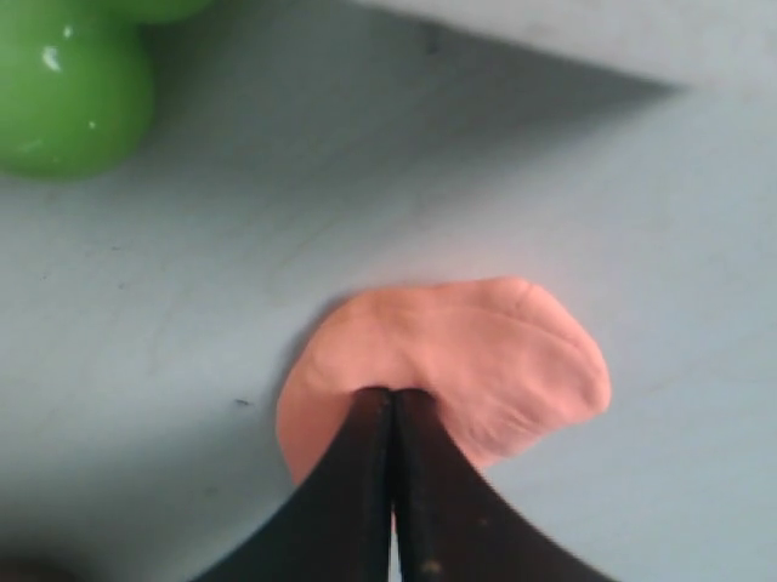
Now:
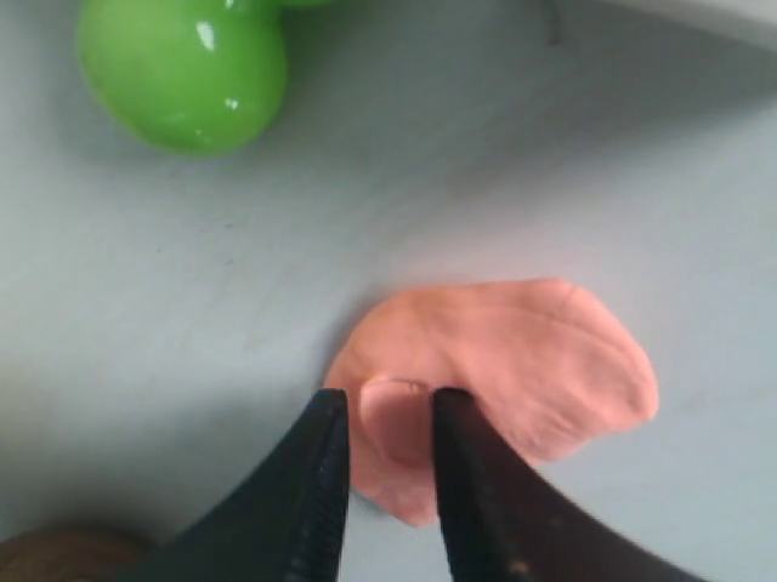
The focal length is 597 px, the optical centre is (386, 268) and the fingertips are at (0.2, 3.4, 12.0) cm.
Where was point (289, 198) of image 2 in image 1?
[178, 217]
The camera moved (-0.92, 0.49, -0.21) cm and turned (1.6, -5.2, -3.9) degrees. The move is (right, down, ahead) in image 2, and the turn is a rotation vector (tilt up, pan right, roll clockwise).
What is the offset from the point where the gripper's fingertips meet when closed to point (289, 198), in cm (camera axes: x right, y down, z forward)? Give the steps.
Match in image 1: (178, 217)
Lens distortion: small
Without the rotation = (178, 217) rotated by (-1.6, 5.2, 3.9) degrees = (241, 223)
Parallax in x = 241 - 289 = -48 px
Pixels from centre = 241 - 386 = -145 px
Depth = (focal length * move right - pixels from centre * move ahead) / parallax = (597 * (-0.92) - (-145) * (-0.21)) / (-48) = (-549.24 - 30.45) / (-48) = -579.69 / (-48) = 12.1 cm
Right of the camera = (x - centre x) * depth / focal length = (289 - 386) * 12.1 / 597 = -2.0 cm
Down from the camera = (y - centre y) * depth / focal length = (198 - 268) * 12.1 / 597 = -1.4 cm
From the fingertips = (right, down, depth) - fingertips = (-2.0, -1.4, 12.1) - (0.2, 3.4, 12.0) = (-2.2, -4.8, 0.1) cm
Would closing now pinch that exact spot? no
